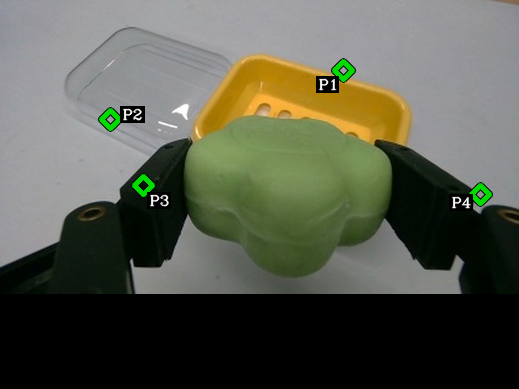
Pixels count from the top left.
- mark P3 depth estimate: 7 cm
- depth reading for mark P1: 24 cm
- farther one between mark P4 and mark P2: mark P2
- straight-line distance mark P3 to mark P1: 22 cm
